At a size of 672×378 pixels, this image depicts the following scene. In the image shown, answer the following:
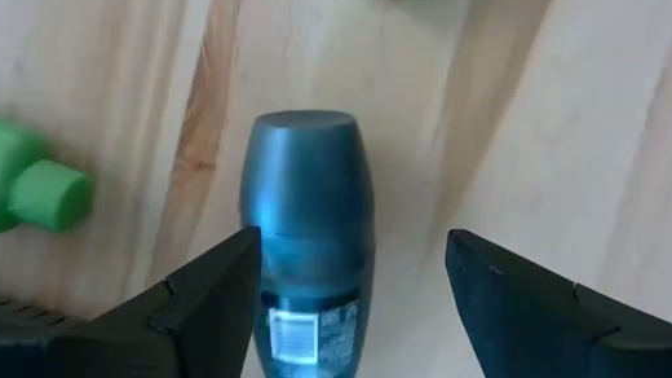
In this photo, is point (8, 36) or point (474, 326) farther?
point (8, 36)

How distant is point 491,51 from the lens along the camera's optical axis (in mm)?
163

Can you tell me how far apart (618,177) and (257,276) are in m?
0.152

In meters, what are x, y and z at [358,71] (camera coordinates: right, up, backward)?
(0.008, 0.045, -0.159)

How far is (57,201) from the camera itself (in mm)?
136

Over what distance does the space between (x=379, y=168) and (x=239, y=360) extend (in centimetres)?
9.5

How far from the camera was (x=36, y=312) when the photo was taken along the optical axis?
0.492ft

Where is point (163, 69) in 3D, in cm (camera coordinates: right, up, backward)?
(-6.5, 4.5, -15.2)

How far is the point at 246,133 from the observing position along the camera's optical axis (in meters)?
0.158

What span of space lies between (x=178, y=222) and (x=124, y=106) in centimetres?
4.8

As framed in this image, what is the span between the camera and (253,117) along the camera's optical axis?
0.516 ft

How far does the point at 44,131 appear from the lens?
0.495 ft

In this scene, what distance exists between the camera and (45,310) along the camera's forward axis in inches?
6.12

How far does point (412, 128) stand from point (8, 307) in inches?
6.46

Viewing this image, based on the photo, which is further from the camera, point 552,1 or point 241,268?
point 552,1

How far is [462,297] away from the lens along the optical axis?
9.7cm

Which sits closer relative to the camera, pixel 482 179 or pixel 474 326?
pixel 474 326
